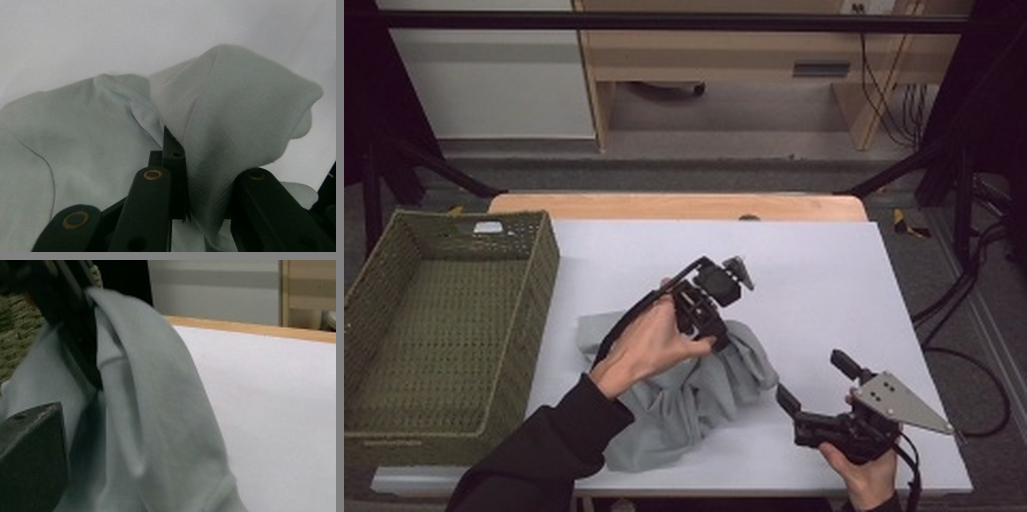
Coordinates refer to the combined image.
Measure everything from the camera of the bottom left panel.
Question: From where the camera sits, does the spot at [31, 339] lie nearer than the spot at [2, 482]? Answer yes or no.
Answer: No.

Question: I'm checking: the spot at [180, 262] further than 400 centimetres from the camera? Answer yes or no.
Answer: No.

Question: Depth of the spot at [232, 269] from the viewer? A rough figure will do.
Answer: Close to 163 centimetres.

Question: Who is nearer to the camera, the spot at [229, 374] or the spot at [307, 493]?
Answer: The spot at [307, 493], I think.

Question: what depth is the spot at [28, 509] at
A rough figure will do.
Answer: About 7 centimetres from the camera.

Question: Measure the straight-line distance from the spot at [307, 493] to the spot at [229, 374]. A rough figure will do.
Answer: Roughly 20 centimetres in a straight line.

